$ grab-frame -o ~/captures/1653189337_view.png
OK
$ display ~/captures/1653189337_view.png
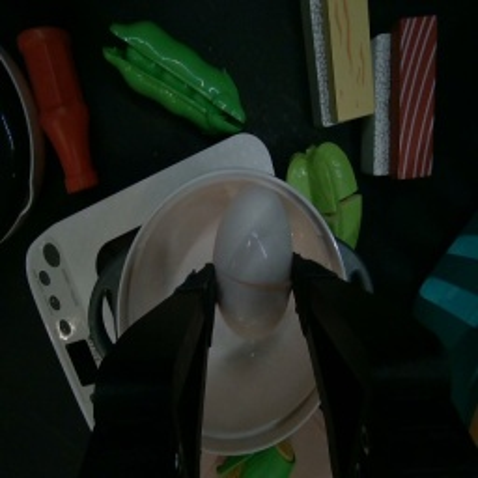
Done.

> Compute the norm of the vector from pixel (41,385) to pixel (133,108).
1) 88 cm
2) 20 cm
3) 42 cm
2
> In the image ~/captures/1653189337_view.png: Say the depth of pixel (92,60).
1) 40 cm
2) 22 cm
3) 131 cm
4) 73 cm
2
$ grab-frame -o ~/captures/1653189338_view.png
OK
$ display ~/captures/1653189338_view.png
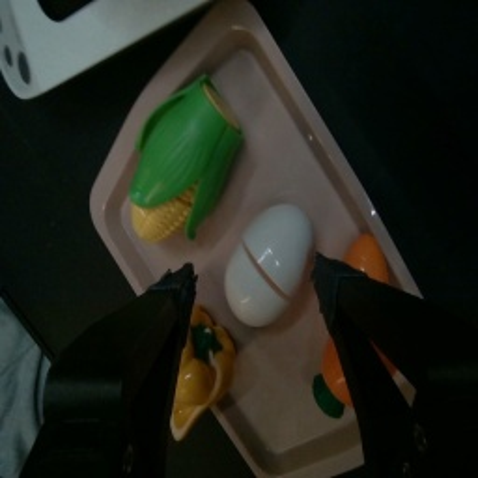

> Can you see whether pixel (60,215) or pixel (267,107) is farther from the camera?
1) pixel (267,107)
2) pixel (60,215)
2
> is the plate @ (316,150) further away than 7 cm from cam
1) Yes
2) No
1
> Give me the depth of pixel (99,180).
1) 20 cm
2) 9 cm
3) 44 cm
1
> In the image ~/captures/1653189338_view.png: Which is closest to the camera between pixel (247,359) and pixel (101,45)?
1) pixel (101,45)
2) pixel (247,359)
1
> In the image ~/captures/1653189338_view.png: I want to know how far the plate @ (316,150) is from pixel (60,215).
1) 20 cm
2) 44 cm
1
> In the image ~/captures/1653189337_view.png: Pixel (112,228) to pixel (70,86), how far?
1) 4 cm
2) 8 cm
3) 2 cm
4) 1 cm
2
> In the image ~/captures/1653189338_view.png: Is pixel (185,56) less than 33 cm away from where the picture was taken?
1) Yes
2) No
1
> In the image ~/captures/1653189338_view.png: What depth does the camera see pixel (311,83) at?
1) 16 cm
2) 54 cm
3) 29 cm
1
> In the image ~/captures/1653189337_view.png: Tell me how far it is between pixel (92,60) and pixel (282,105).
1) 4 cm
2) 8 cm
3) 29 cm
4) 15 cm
4
